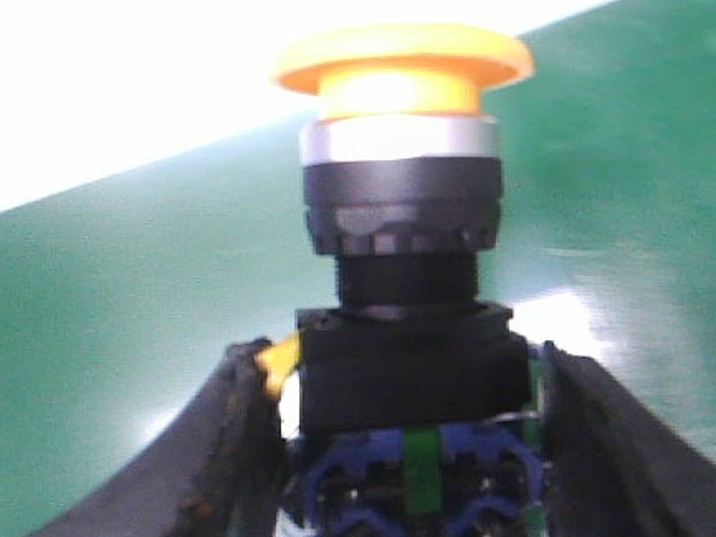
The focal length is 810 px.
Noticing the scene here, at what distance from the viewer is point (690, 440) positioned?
0.21 m

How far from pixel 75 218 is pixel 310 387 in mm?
165

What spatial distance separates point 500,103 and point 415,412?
0.477ft

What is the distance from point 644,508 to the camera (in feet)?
0.27

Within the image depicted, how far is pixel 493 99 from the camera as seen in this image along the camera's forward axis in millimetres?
235

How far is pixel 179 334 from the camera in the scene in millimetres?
244

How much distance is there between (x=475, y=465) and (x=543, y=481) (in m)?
0.01

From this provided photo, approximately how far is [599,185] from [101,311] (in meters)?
0.15

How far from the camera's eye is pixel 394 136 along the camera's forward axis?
0.11 metres

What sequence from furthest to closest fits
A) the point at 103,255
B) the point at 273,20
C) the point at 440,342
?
the point at 273,20
the point at 103,255
the point at 440,342

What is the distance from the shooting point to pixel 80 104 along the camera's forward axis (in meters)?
0.32

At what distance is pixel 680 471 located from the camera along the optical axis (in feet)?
0.28

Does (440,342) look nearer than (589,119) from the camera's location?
Yes

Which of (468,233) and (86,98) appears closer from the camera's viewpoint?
(468,233)

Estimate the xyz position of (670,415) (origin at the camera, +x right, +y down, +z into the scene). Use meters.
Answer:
(0.084, 0.039, 0.217)

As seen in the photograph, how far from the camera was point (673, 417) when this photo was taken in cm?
21.6

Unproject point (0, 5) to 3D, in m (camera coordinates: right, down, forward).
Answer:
(-0.142, -0.105, 0.330)

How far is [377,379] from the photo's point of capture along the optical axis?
0.365 feet

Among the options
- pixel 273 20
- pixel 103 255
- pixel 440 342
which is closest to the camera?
pixel 440 342

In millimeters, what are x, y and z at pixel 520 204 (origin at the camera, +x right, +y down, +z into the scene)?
(47, -19, 230)

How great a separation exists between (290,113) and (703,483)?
187 millimetres

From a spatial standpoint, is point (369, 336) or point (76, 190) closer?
point (369, 336)

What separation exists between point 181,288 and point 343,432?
14.3 centimetres
